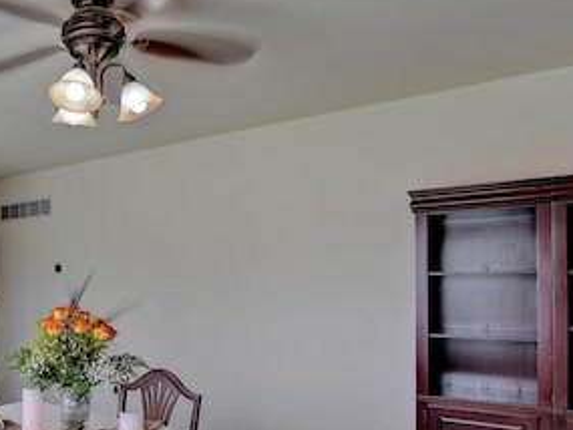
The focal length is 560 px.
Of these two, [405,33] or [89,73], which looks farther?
[405,33]

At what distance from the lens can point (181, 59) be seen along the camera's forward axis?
7.34 ft

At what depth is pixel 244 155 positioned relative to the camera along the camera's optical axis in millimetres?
4504

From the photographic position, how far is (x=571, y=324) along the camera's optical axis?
11.5ft

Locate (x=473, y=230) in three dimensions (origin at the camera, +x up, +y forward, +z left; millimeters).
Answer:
(-122, 3856, -1090)

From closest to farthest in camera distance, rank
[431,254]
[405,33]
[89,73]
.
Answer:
[89,73], [405,33], [431,254]

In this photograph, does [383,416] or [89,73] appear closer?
[89,73]

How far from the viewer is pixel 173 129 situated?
4319 millimetres

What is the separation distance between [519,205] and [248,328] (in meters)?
1.99

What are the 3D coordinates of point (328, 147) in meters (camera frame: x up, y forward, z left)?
(0.46, 4.25, -0.25)

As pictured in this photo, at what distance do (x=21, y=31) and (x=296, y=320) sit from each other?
271cm

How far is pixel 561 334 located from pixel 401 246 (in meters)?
1.07

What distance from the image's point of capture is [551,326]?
3299 millimetres

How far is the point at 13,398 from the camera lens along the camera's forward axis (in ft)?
17.9

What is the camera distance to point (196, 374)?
178 inches

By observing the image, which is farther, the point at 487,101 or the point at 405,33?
the point at 487,101

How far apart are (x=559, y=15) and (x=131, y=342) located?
3.69 metres

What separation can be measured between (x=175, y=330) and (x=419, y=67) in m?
2.67

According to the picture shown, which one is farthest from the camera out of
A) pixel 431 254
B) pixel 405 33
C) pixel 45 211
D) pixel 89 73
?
pixel 45 211

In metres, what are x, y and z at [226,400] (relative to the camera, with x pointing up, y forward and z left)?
(-1.50, 4.37, 0.49)

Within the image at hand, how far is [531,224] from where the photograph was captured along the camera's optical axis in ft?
12.3

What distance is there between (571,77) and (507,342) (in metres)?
1.55

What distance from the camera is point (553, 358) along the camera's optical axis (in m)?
3.28
